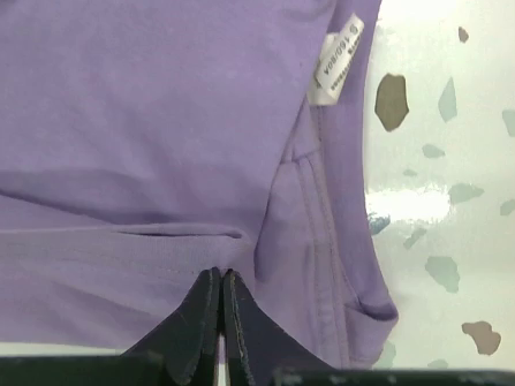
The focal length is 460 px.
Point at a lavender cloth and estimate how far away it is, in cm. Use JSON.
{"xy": [101, 116], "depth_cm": 17.5}
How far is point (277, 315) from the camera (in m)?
0.18
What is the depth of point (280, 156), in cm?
16.3
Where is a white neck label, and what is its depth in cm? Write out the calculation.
Pixel: (338, 59)
Edge pixels: (318, 105), (351, 15)
Span in pixels = sqrt((351 - 318)^2 + (105 - 15)^2) = 96 px
Physical span: about 3.1 cm
Depth = focal length * physical span / span in pixels = 460 * 3.1 / 96 = 14.9 cm
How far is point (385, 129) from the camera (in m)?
0.17
